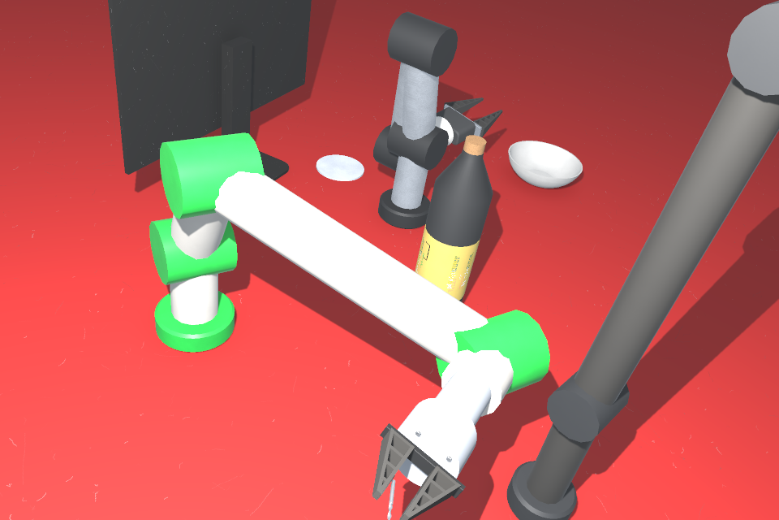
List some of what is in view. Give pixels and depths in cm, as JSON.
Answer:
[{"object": "bottle", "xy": [456, 220], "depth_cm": 98.0}, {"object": "coaster", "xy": [340, 167], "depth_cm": 144.1}]

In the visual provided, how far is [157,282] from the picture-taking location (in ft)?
3.522

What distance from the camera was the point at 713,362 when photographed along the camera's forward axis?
3.694 ft

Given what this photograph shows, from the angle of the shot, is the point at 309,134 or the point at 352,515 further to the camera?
the point at 309,134

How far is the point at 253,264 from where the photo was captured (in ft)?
3.759

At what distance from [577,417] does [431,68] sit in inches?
23.64

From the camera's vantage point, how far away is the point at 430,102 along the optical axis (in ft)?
3.757

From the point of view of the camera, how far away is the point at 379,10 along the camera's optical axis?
2349 mm

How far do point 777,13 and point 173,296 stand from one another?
0.780 meters

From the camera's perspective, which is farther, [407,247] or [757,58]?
[407,247]

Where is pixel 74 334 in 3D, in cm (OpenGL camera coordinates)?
(-45.2, -10.6, -96.1)

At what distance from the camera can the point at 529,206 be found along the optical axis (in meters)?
1.440

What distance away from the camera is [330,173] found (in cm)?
141.6

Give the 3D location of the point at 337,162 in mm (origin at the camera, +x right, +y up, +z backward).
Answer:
(-114, 211, -1455)

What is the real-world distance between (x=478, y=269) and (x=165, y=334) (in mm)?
565

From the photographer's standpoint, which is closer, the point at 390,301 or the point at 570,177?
the point at 390,301

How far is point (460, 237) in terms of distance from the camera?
998 millimetres

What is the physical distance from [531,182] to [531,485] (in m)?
0.813
